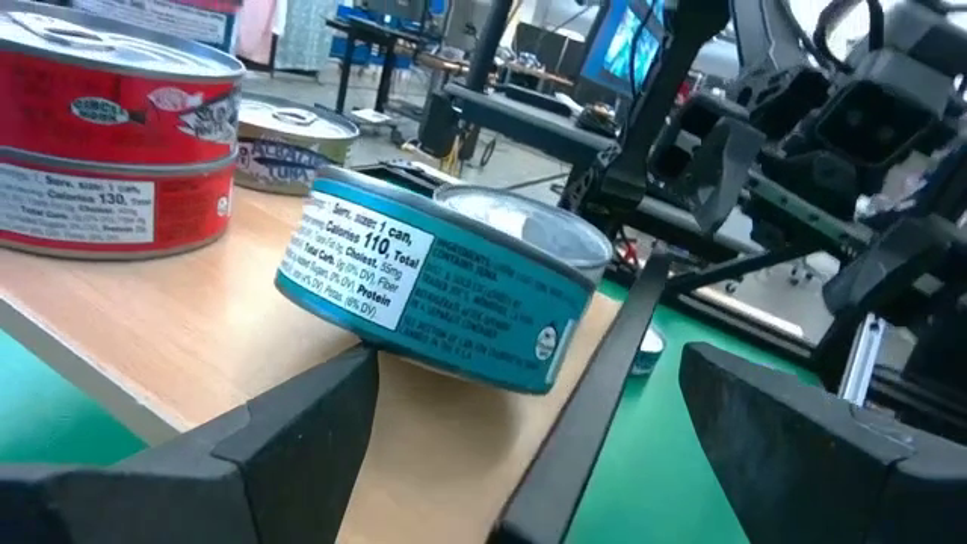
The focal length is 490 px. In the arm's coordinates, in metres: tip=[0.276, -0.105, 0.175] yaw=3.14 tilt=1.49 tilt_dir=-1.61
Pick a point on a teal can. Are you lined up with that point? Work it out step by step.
Teal can: at (455, 280)
Where the gripper would land if lowered straight down: (472, 483)
Error right in the picture ≈ -0.022 m
Error up in the picture ≈ 0.008 m
Picture right, in the arm's axes = (cos(yaw), sin(yaw)) = (cos(3.14), sin(3.14)) = (-1.000, 0.002)
Picture up, in the arm's axes = (-sin(yaw), cos(yaw)) = (-0.002, -1.000)
Move = error right · picture right + error up · picture up = -0.022 · (-1.000, 0.002) + 0.008 · (-0.002, -1.000) = (0.022, -0.008) m
New position = tip + move = (0.276, -0.105) + (0.022, -0.008) = (0.298, -0.113) m
Length of the move = √(0.022² + (-0.008)²) = 0.023 m
Lined up (within 0.02 m)? 0.023 ≥ 0.02, so no
